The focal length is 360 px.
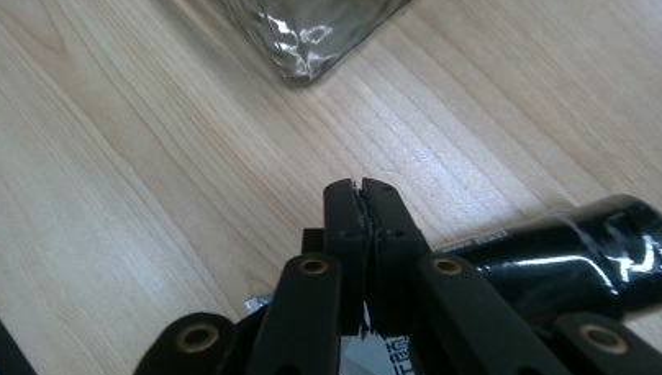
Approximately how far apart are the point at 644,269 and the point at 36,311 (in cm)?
22.8

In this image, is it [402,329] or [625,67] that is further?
[625,67]

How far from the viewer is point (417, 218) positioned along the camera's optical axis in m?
0.15

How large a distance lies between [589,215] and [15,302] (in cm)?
22.8

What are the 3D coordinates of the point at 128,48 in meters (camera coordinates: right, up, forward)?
(-0.096, 0.066, 0.167)

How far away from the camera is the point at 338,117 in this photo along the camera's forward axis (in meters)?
0.15

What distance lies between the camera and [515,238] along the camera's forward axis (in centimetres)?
9.9

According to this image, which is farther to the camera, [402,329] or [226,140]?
[226,140]

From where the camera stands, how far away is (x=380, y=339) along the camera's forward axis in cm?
11.9

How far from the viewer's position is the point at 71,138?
0.17 metres

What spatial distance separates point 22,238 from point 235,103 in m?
0.12

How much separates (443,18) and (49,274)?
8.27 inches

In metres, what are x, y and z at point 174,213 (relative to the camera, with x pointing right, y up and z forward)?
(-0.070, -0.012, 0.157)

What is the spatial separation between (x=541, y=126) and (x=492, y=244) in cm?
7.6

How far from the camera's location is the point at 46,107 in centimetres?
16.8

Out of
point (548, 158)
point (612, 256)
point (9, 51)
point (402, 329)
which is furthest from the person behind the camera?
point (9, 51)

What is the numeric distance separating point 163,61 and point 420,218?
13.7 cm

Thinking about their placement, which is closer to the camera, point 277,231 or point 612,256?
point 612,256

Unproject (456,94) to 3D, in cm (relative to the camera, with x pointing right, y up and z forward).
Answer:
(5.3, 4.0, 15.2)

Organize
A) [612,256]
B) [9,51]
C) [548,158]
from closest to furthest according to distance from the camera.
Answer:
[612,256] → [548,158] → [9,51]

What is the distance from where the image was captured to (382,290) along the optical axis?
0.245 ft

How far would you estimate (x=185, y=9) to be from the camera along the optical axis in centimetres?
16.7

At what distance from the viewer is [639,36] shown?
0.485 feet
